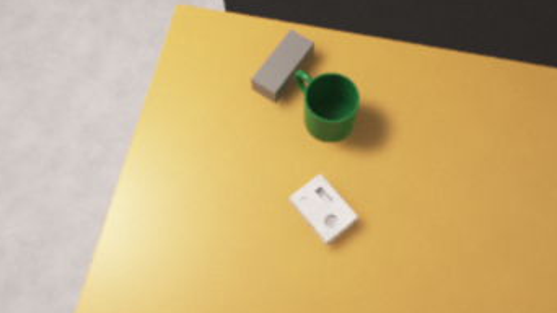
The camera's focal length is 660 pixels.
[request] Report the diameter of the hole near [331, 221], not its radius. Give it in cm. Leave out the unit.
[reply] 1.9
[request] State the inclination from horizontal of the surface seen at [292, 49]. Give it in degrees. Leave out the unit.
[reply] 0
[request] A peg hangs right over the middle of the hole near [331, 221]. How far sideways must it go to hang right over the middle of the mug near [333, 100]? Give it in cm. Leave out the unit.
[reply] 15.7
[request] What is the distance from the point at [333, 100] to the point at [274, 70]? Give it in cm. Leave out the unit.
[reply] 9.6
